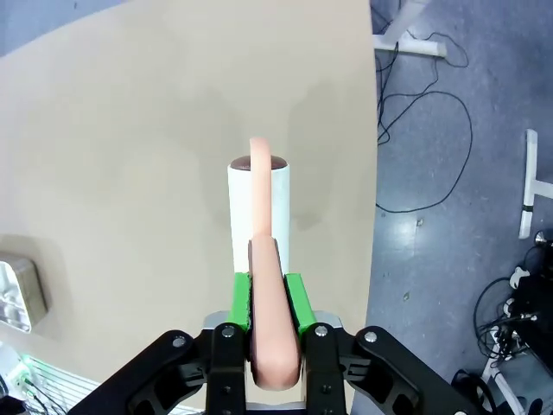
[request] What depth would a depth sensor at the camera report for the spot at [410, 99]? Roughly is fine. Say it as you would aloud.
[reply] One hundred five centimetres.
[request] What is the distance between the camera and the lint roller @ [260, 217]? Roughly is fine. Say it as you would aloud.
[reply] Nineteen centimetres.
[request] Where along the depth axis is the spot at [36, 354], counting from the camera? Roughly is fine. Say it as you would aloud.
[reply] Forty-six centimetres.
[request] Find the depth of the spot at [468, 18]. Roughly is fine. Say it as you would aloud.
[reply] Ninety-four centimetres.
